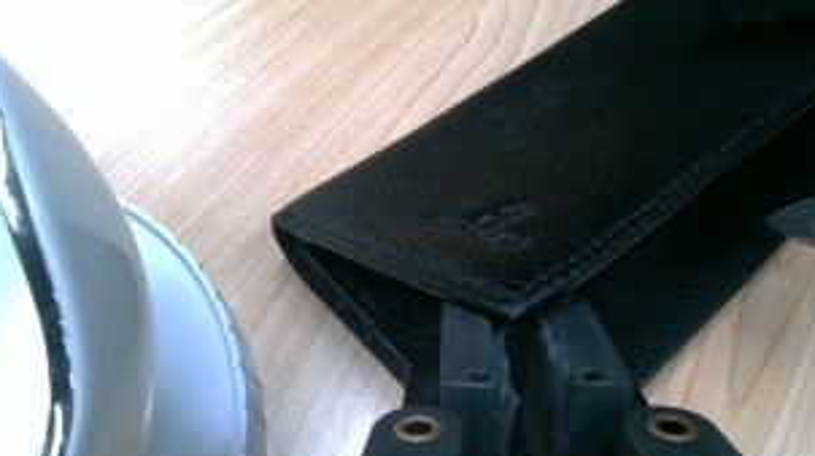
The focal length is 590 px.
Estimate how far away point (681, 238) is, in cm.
17.2
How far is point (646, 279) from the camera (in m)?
0.165
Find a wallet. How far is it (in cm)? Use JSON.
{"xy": [586, 187], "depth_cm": 11.3}
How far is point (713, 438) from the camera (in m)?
0.069
